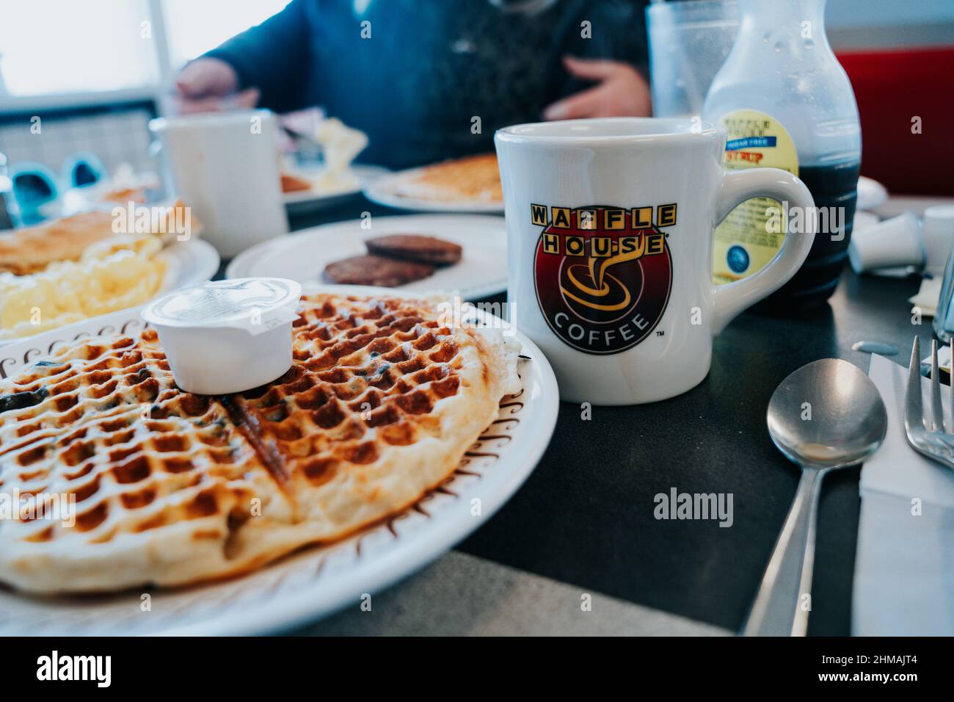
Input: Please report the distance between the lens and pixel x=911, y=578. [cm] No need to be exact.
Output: 19 centimetres
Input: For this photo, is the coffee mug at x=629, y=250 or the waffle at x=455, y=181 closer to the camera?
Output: the coffee mug
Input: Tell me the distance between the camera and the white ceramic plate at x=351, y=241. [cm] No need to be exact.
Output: 47 centimetres
